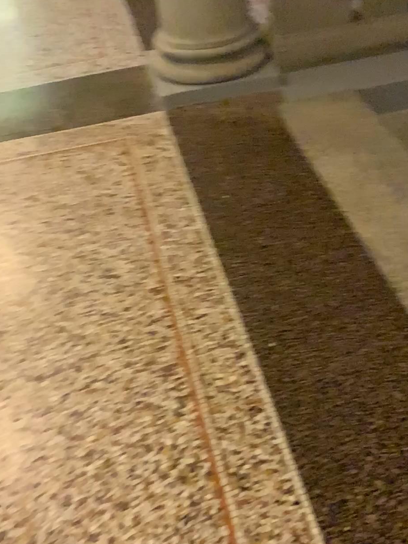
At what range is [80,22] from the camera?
4383 millimetres

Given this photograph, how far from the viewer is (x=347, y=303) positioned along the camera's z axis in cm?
205

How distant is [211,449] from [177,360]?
0.33m

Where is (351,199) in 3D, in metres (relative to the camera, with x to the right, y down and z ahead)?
(0.51, -0.25, 2.48)

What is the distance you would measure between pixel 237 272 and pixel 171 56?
136 centimetres

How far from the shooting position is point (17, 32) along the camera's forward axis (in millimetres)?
4362

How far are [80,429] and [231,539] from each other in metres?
0.51

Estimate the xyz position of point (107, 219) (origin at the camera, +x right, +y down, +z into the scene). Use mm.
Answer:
(-346, -187, 2560)

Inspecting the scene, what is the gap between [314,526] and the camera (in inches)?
58.7

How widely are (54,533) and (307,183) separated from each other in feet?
5.12

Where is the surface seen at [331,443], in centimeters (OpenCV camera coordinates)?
(30, 41, 166)

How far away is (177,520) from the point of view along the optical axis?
1546 millimetres

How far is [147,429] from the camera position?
1761 mm

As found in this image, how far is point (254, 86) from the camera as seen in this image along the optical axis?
3.26 metres

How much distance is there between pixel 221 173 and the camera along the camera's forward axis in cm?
272

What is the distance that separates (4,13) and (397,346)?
386 centimetres

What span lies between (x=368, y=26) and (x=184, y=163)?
1.21 m

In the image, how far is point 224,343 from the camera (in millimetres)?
1976
